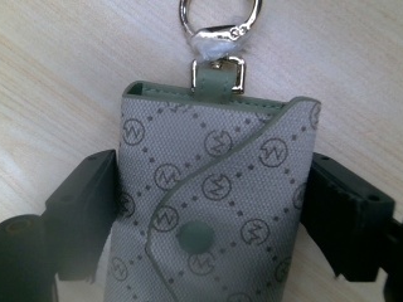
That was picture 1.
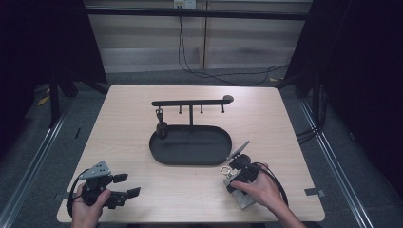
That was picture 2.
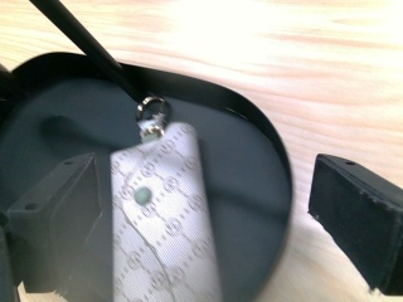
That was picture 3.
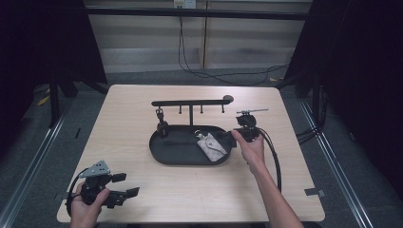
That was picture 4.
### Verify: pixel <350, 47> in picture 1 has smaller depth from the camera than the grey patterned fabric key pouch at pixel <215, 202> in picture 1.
no

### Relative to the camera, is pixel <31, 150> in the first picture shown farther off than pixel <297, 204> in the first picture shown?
yes

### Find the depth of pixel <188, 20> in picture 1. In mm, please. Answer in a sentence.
Pixel <188, 20> in picture 1 is at a depth of 99 mm.

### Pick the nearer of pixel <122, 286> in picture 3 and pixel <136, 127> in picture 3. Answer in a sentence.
Comparing pixel <122, 286> in picture 3 and pixel <136, 127> in picture 3, the smaller distance from the camera belongs to pixel <122, 286> in picture 3.

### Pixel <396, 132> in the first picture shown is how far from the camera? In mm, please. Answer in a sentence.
The distance between the camera and pixel <396, 132> in the first picture shown comes out to 104 mm.

